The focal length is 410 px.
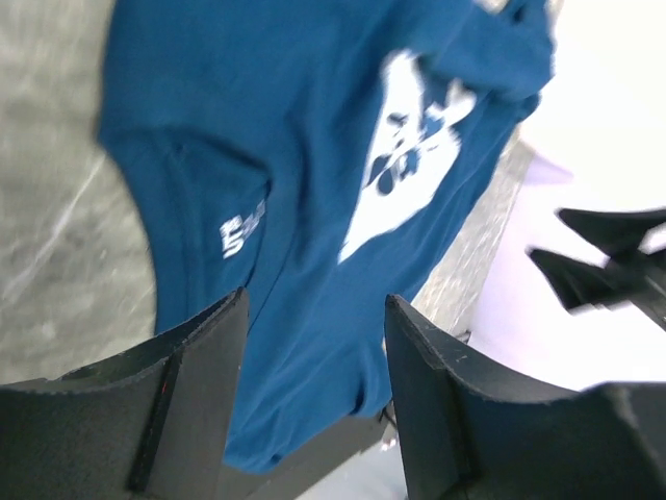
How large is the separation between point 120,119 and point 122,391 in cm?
12.9

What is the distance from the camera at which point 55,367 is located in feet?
0.584

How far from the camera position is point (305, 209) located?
25.1 cm

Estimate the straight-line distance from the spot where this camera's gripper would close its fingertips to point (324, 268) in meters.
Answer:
0.145

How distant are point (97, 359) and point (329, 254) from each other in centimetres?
15.8

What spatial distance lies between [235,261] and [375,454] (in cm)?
48.7

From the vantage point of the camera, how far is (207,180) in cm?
20.0

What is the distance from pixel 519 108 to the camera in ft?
1.509

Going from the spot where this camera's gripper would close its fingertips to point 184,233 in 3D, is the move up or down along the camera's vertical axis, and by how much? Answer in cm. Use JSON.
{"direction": "up", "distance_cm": 2.7}

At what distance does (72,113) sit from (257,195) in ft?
0.322

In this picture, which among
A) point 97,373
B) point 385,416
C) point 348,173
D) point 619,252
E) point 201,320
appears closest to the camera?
point 97,373

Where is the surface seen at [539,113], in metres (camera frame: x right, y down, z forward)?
(0.359, -0.241, 0.697)

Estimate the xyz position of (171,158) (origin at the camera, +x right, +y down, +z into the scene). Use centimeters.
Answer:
(-7.1, -4.2, 18.0)

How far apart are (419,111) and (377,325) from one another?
210mm

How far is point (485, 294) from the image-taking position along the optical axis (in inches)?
33.75

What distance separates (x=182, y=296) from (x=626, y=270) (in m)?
0.415

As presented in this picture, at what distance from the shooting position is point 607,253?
0.466 metres

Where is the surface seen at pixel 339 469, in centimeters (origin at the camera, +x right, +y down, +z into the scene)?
(1.0, 26.8, 50.2)

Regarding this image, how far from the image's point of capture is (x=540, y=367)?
79.9 cm

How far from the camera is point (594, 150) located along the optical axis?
755 mm

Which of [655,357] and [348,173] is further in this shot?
[655,357]

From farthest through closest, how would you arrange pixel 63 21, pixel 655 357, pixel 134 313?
pixel 655 357 → pixel 134 313 → pixel 63 21

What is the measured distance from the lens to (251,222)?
0.772ft

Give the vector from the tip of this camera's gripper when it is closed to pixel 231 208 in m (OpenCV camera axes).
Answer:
(-0.048, -0.041, 0.070)

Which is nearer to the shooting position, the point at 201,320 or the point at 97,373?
the point at 97,373

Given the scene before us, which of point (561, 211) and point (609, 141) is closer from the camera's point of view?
point (561, 211)

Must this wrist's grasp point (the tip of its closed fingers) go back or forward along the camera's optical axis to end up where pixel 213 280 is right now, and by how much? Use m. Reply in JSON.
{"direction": "forward", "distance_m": 0.081}
